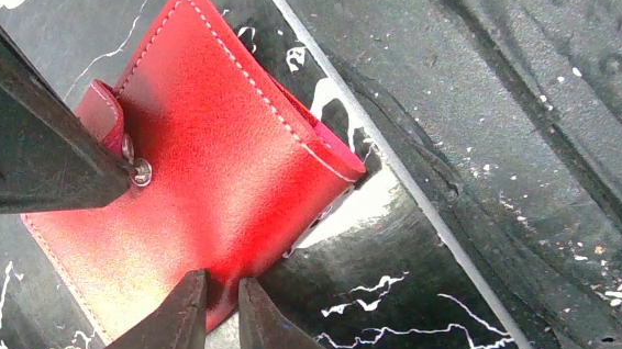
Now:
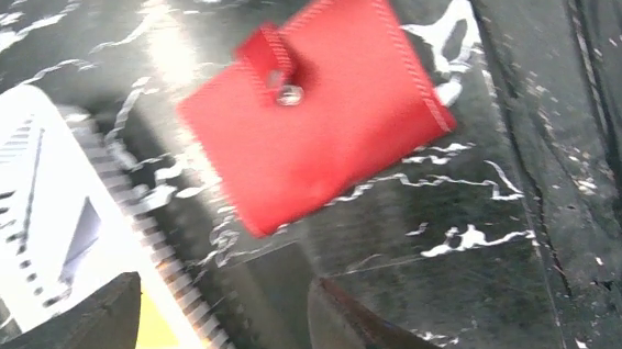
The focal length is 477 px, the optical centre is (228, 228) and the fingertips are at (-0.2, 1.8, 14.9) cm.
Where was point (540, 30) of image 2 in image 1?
[454, 88]
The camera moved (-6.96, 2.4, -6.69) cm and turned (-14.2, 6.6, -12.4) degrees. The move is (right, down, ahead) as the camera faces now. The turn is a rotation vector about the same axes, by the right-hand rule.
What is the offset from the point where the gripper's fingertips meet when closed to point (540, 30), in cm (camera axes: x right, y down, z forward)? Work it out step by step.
In image 1: (454, 88)
Lens distortion: small
With the camera's turn undone = (454, 88) rotated by (14.2, -6.6, 12.4) degrees = (446, 10)
Parallax in x = 446 - 540 = -94 px
Pixels from centre = 446 - 228 = 218 px
Depth = (focal length * move right - pixels from centre * move ahead) / parallax = (477 * (-6.96) - 218 * (-6.69)) / (-94) = (-3319.92 - (-1458.42)) / (-94) = -1861.5 / (-94) = 19.8 cm
Right of the camera ~ 13.1 cm
Down from the camera ~ -8.4 cm
From the fingertips = (right, down, depth) - fingertips = (13.1, -8.4, 19.8) - (-0.2, 1.8, 14.9) = (13.3, -10.2, 4.9) cm
Would the fingertips close on that exact spot? no
